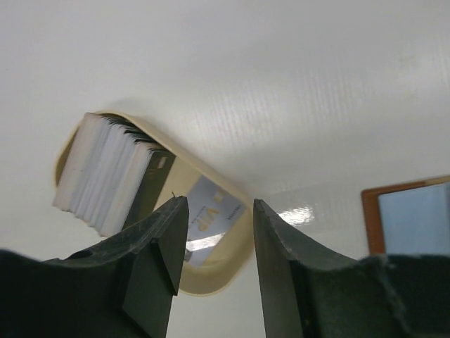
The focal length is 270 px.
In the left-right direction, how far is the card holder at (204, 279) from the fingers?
left: 16 mm
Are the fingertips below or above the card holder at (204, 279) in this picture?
above
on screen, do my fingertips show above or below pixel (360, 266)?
above
